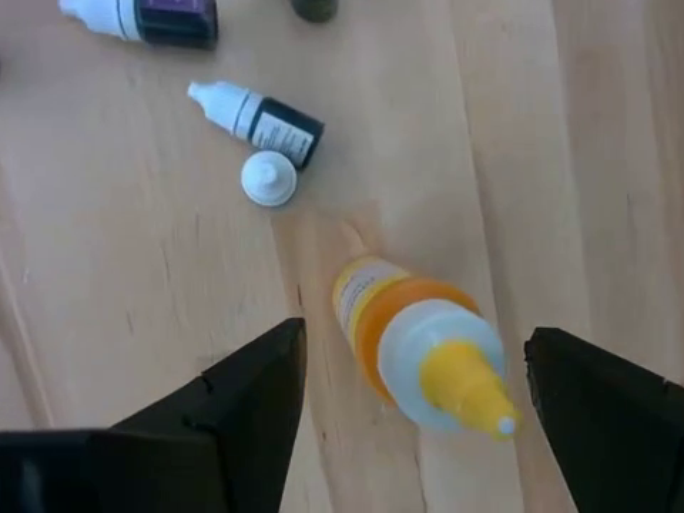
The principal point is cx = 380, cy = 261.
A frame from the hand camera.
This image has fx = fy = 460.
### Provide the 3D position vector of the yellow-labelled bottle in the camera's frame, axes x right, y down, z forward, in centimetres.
(0.9, 1.6, 10.0)

